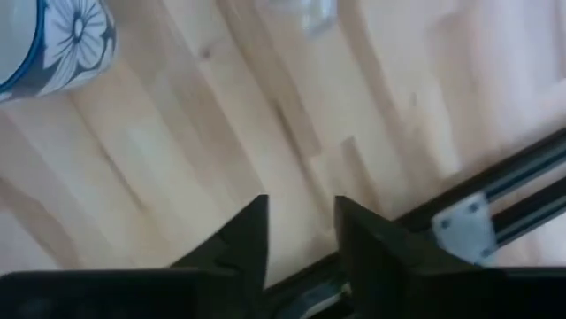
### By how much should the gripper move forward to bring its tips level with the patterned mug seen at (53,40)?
Approx. 1.0in.

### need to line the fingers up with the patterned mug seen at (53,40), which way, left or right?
From what I can see, left.

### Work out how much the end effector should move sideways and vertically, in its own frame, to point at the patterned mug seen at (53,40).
It's 4.0in to the left and 2.4in up in the gripper's frame.

